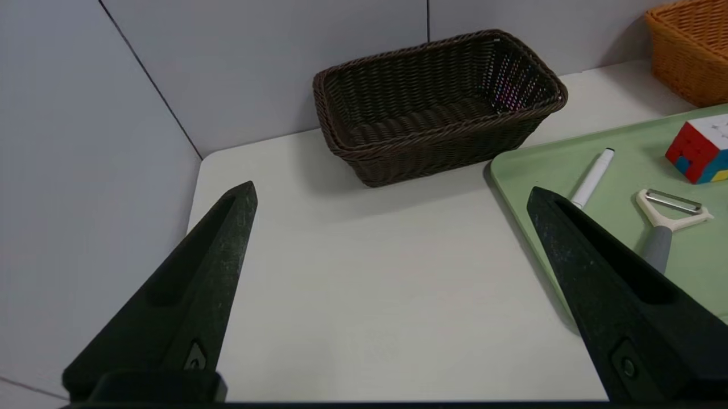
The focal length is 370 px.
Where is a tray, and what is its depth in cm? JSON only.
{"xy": [549, 165], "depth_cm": 48.8}
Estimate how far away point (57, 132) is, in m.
0.327
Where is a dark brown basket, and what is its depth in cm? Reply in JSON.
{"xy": [438, 104], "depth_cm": 59.4}
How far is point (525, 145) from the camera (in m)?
0.528
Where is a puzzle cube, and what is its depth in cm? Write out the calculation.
Pixel: (696, 154)
Edges: (696, 119), (696, 183)
Span in pixels = 183 − 119 = 64 px
Physical span ≈ 7.5 cm
Distance = focal length × physical span / span in pixels = 370 × 7.5 / 64 = 43.4 cm
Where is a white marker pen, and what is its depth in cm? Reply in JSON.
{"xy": [607, 155], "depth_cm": 46.5}
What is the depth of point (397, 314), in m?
0.387
